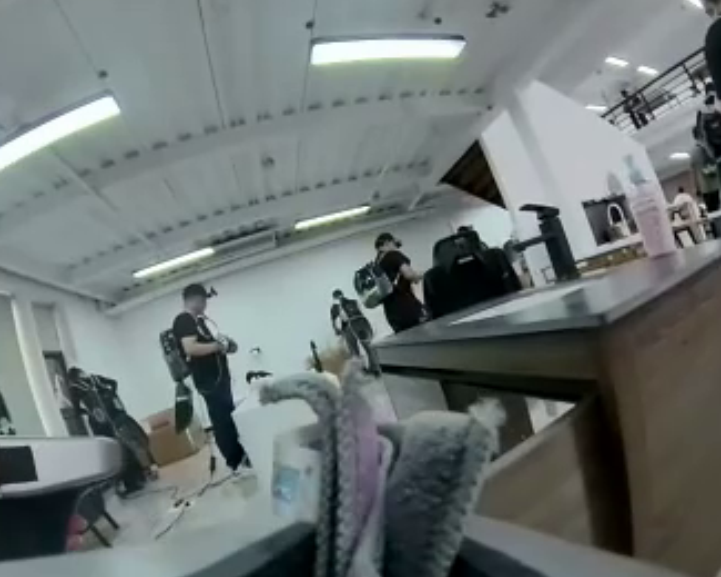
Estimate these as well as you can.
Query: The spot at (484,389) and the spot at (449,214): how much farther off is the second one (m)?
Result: 5.2
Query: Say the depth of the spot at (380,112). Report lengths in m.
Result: 3.3
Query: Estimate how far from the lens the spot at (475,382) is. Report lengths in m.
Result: 0.5
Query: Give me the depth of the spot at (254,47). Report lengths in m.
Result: 2.2
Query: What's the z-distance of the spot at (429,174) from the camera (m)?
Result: 5.2
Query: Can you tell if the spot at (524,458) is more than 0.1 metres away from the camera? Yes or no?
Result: yes
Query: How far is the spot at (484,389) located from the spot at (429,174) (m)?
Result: 5.1
